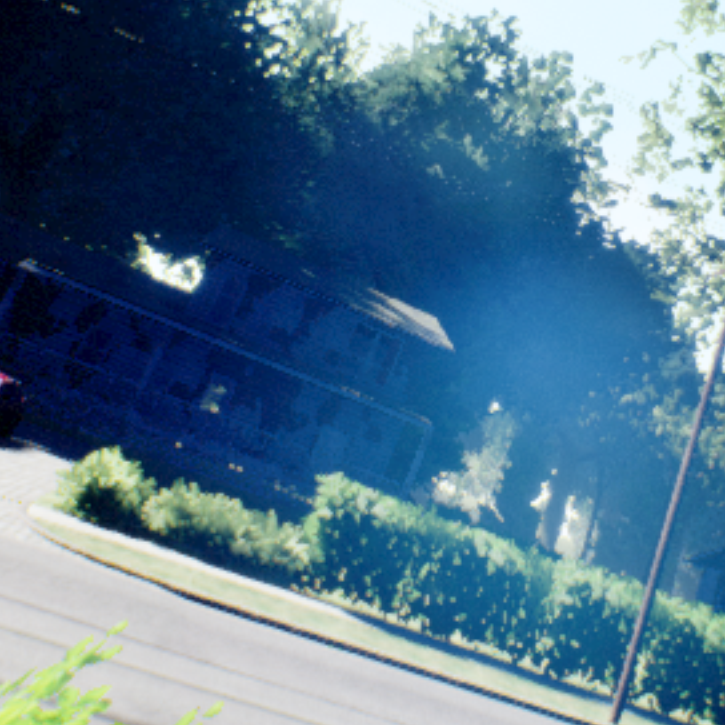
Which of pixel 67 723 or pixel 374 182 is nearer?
pixel 67 723

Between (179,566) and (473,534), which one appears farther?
(473,534)

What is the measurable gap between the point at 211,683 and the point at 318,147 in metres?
54.6

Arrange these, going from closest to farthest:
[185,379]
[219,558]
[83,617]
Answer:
[83,617] < [219,558] < [185,379]

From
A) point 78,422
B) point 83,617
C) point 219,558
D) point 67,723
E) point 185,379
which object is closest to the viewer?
point 67,723

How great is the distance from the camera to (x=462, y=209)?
187 ft

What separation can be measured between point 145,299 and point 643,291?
32847 millimetres

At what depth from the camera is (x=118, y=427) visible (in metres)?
31.2

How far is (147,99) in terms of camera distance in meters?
51.1

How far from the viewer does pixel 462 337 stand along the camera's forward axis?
55.2 m

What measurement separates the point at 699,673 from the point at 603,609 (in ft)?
8.81

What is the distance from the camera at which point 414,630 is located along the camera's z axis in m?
18.0

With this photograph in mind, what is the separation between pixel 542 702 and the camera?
49.4ft

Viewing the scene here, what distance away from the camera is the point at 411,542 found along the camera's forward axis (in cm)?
1822

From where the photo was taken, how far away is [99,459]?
1853 centimetres

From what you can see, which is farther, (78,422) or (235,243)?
(235,243)

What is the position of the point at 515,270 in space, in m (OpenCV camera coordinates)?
(11.77, -7.09, 63.00)

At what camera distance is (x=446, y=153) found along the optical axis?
56.0 meters

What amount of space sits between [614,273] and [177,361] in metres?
30.3

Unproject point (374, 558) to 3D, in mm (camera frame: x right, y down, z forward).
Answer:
(420, 3779, 18048)

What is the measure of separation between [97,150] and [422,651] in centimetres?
4162

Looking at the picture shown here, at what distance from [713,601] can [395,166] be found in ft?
113

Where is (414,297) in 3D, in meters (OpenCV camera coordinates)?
(3.81, -4.63, 57.56)
